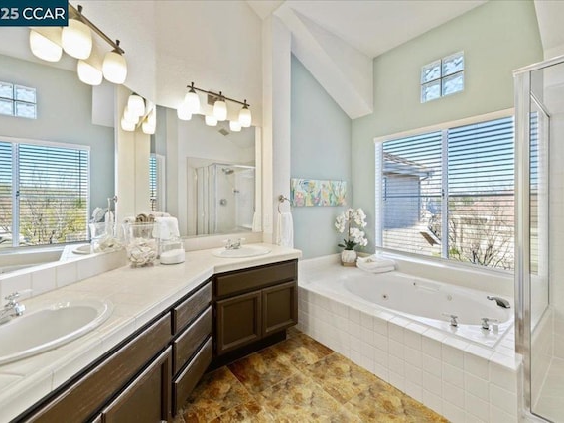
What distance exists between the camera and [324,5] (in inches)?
105

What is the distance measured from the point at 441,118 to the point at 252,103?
2004 millimetres

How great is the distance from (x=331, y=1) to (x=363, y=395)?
3397mm

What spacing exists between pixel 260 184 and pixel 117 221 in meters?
1.44

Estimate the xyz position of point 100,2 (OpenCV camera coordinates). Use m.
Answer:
(-1.21, -1.40, 1.76)

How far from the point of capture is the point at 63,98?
137 cm

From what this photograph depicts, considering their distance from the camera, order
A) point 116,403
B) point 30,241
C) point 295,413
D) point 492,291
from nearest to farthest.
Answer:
point 116,403 → point 30,241 → point 295,413 → point 492,291

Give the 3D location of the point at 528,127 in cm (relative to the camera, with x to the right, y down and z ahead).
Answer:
(142, -48, 154)

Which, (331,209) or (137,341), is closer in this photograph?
(137,341)

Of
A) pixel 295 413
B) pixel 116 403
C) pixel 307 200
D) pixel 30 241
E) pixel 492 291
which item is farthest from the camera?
pixel 307 200

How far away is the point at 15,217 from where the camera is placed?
119cm

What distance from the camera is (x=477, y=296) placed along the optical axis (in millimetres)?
2415

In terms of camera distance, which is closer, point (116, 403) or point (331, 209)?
point (116, 403)

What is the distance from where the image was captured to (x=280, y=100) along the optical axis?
2.86m

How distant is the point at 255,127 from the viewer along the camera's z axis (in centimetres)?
287

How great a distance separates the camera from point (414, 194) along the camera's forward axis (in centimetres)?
310

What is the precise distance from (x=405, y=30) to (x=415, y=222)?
2.15 meters

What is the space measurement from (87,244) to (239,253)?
1.12 m

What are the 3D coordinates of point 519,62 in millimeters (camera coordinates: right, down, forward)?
(2068, -1301, 2326)

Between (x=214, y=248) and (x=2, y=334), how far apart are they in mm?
1670

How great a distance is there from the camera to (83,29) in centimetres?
147

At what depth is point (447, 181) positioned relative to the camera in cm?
282

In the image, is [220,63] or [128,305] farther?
[220,63]
